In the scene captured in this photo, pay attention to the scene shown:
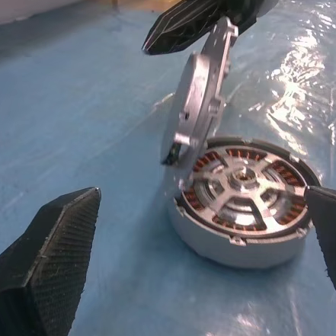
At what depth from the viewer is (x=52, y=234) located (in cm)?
7.0

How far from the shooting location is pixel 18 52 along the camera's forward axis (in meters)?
0.47

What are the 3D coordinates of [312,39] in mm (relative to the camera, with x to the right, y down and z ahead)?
(249, -222, 510)

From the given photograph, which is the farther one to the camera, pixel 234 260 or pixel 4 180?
pixel 4 180

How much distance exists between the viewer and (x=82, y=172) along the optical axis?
0.24m

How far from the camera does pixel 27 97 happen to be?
1.145 feet

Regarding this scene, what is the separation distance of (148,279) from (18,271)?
119mm

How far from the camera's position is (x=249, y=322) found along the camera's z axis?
15.0 centimetres

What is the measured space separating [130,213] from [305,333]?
12.3 centimetres

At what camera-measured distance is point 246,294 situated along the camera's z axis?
0.16 m

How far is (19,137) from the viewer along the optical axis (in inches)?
11.25

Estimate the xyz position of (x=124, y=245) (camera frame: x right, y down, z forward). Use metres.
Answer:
(-0.027, 0.049, 0.188)

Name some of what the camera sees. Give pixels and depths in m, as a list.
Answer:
- motor housing [244,213]: 0.170 m
- lid [200,90]: 0.133 m

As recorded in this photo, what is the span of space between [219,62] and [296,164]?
9.7cm

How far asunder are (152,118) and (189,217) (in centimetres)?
16.6

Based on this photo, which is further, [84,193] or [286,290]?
[286,290]

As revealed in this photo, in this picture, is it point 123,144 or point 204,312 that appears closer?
point 204,312

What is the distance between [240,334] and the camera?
0.14 metres
